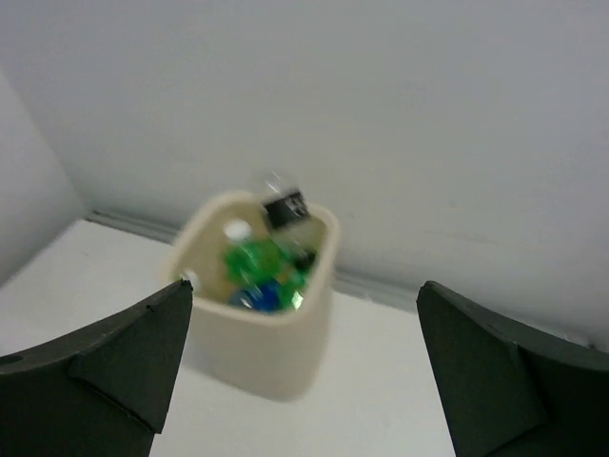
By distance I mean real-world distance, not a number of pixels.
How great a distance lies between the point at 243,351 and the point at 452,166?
16.10 inches

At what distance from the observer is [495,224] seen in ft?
2.016

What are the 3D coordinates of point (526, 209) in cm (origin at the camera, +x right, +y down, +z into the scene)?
(33.4, -3.6, 57.7)

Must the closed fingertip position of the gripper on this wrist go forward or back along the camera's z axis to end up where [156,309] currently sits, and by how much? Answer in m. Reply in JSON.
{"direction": "back", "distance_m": 0.035}

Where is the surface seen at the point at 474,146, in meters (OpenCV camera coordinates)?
(0.236, -0.126, 0.541)

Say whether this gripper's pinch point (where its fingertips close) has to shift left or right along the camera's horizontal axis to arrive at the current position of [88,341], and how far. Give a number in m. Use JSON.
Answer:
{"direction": "left", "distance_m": 0.049}

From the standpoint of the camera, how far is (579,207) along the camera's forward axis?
1.783 feet

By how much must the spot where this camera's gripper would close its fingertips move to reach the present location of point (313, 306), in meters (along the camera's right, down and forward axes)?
(0.005, 0.062, 0.281)

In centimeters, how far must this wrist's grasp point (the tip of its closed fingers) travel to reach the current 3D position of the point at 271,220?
34.6

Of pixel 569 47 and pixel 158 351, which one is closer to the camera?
pixel 158 351

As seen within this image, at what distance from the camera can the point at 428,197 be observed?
0.626 m

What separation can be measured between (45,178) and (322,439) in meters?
0.876

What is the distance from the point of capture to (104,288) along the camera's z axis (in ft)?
2.503

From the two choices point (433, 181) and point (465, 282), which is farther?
point (465, 282)

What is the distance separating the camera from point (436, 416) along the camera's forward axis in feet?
1.893

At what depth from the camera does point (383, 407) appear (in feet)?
1.928

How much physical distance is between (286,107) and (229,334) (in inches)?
14.38

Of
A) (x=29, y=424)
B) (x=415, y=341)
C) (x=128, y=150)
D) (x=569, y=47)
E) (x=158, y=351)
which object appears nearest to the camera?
(x=29, y=424)

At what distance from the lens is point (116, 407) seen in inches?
3.55

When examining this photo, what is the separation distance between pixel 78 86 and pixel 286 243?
0.579 metres

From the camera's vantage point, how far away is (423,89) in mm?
513

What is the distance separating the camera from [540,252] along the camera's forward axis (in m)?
0.618

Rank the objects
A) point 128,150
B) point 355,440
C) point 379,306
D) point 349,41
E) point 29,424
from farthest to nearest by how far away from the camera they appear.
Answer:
point 128,150
point 379,306
point 355,440
point 349,41
point 29,424

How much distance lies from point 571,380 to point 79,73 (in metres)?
0.884

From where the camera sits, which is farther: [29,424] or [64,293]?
[64,293]

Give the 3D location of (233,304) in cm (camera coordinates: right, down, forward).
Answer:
(-10.6, 9.7, 50.9)

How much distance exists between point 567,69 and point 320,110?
1.075ft
